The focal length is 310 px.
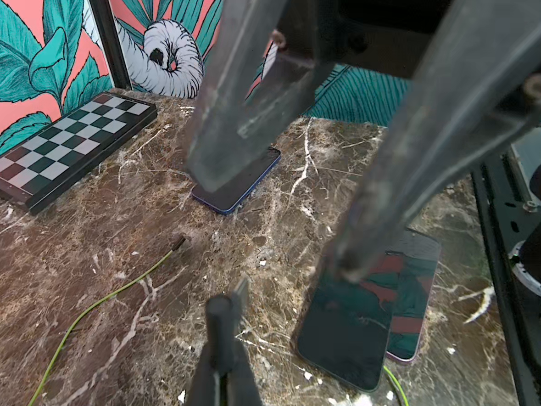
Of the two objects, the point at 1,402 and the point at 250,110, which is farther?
the point at 1,402

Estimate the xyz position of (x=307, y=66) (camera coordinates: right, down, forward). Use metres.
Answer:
(0.012, -0.045, 0.110)

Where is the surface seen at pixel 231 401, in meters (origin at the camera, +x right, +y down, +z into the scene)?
(-0.009, 0.042, 0.073)

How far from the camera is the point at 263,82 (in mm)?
103

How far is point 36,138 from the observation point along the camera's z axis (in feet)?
1.574

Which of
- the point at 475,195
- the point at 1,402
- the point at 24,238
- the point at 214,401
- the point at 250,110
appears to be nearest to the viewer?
the point at 214,401

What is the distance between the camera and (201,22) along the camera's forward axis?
23.63 inches

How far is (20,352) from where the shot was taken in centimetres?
28.2

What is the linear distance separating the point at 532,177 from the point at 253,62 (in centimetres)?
33.3

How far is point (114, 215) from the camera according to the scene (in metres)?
0.409

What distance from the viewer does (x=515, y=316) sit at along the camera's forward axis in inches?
13.45

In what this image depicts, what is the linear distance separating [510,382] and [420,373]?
0.227 feet

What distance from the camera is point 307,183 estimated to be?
1.519 ft

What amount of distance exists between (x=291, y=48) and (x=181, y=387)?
0.278m

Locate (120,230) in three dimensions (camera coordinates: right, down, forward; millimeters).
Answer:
(-202, 35, 391)

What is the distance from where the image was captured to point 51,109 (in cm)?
57.5

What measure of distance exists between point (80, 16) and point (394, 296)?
74.9cm

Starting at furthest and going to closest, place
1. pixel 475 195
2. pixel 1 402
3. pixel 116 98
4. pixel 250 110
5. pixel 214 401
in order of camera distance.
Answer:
pixel 116 98, pixel 475 195, pixel 1 402, pixel 250 110, pixel 214 401

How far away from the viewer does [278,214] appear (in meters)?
0.419

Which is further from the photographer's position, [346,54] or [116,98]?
[116,98]

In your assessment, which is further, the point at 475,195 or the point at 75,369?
the point at 475,195

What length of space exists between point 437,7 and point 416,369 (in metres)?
0.290

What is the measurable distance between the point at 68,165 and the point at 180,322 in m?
0.300
